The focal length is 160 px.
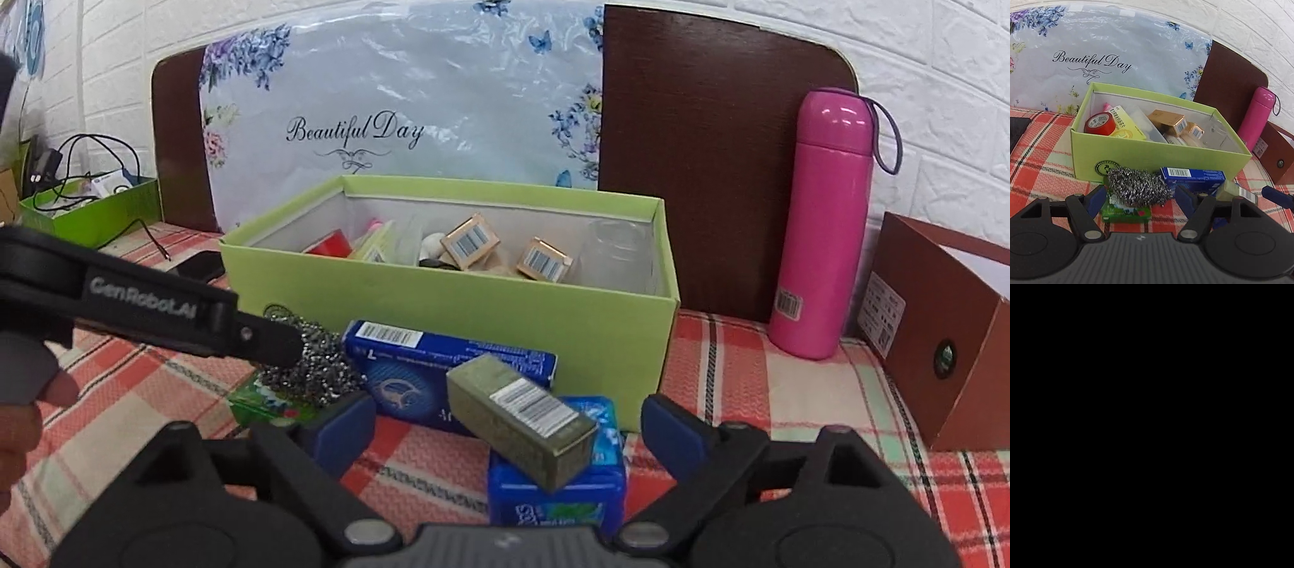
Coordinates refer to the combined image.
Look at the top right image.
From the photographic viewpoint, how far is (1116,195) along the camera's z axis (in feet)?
0.588

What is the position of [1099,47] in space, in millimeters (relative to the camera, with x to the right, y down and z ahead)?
(-102, -191, 275)

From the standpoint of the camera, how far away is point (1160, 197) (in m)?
0.180

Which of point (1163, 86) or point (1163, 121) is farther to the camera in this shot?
point (1163, 86)

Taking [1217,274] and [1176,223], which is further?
[1176,223]

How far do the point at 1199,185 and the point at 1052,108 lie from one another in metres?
0.361

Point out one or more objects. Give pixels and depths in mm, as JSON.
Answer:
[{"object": "green box", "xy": [1160, 152], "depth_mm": 198}, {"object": "checked tablecloth", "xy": [1033, 157], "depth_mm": 211}, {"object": "blue carton", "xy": [1193, 178], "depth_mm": 210}, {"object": "yellow medicine pack", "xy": [1126, 125], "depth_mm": 250}, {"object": "small green packet", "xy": [1126, 213], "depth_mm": 178}, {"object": "steel-wool scourer", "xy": [1137, 185], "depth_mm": 173}]

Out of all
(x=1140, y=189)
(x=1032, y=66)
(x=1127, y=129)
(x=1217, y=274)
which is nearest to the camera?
(x=1217, y=274)

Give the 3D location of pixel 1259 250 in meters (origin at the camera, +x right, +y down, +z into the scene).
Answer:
(0.043, 0.041, 0.041)

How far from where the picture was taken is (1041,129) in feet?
0.880

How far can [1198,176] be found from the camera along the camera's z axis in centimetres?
21.5

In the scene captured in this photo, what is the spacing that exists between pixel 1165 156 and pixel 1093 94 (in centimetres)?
18.9

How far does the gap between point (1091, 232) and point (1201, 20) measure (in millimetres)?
403

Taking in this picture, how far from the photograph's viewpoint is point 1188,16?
0.883 ft

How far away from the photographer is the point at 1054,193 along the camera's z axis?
0.595ft

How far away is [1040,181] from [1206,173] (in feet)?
0.790

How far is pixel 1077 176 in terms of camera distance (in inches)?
8.23

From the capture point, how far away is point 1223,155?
22.2 centimetres
